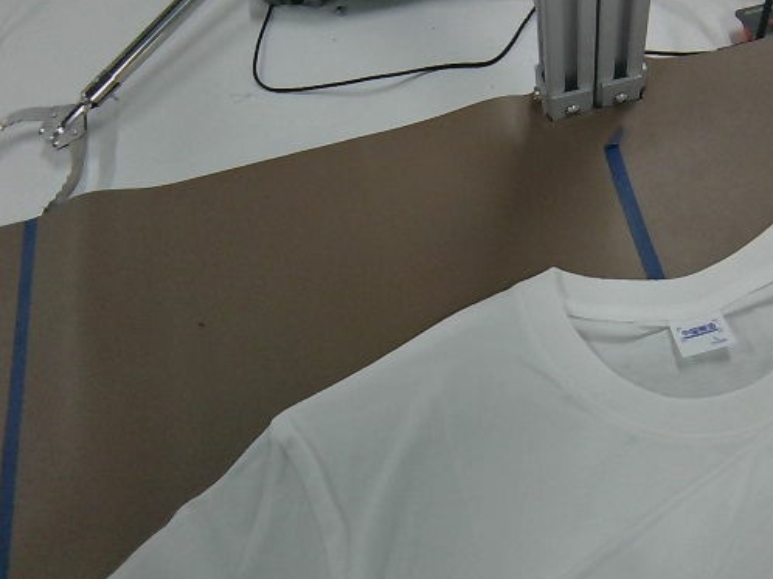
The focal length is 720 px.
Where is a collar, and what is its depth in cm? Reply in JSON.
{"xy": [697, 342], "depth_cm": 40.0}
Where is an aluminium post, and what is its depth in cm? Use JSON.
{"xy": [593, 22], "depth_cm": 41.0}
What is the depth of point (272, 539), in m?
0.381
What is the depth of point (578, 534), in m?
0.363
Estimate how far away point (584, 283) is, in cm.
42.4
